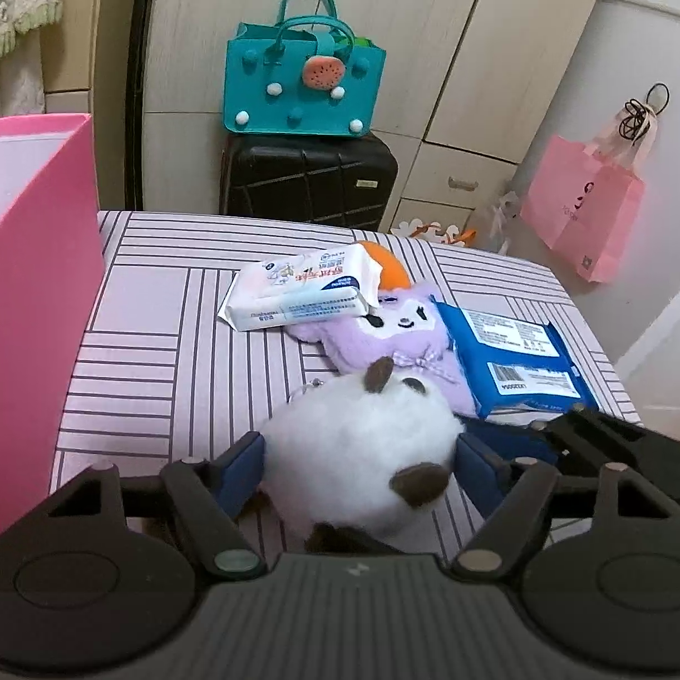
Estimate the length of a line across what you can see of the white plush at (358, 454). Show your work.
Real size ≈ 8.1 cm
Endpoints: (264, 491), (457, 417)
Size in the image = √((457 - 264)² + (491 - 417)²) = 207 px
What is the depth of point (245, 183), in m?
0.737
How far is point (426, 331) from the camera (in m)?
0.229
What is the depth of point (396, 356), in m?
0.214
